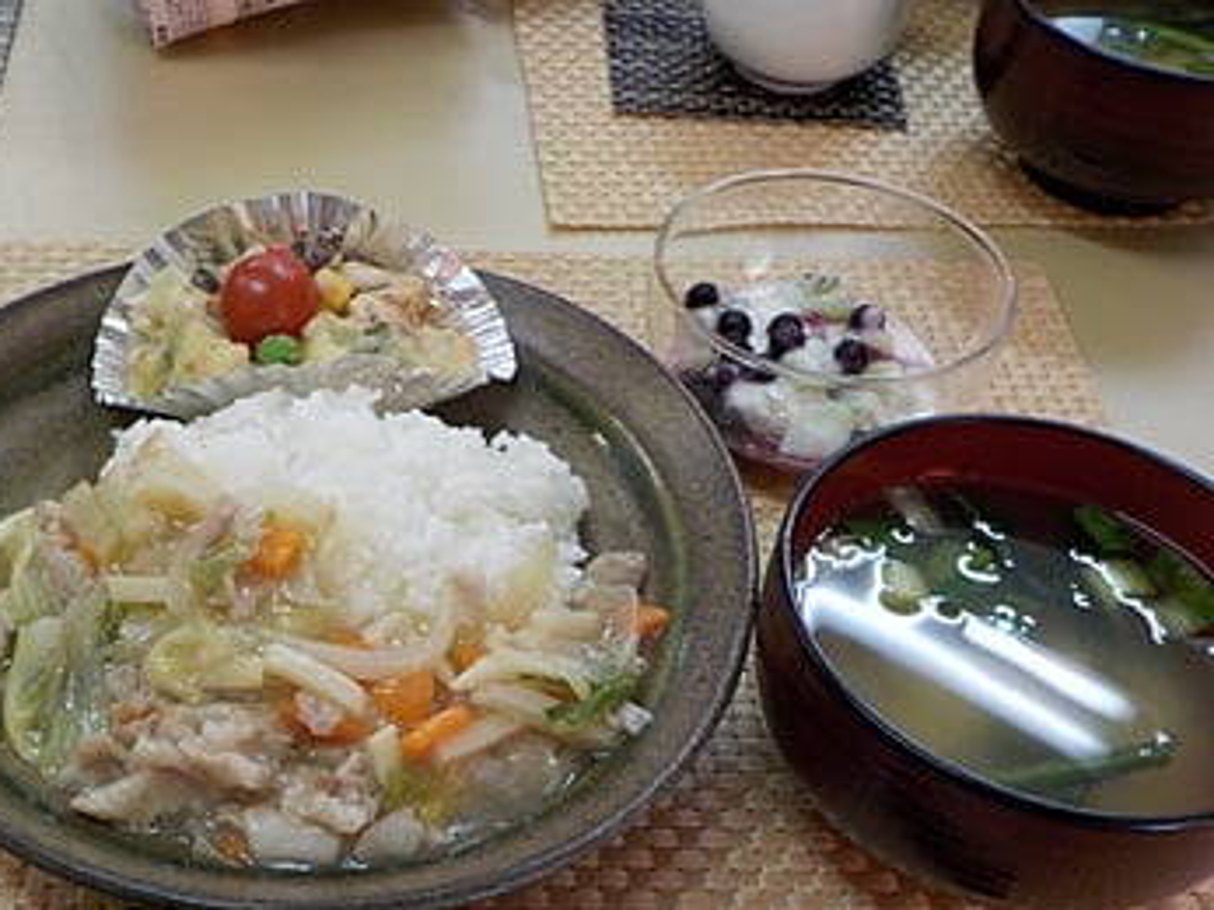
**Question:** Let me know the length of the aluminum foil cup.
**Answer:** Estimated 10.6 centimeters.

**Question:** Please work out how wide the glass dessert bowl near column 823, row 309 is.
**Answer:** My estimate is 9.9 centimeters.

